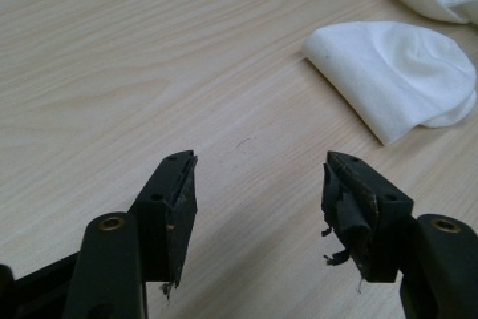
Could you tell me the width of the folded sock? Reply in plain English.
Around 8.7cm, I'd say.
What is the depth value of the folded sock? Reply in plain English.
I'd say 17.3cm.
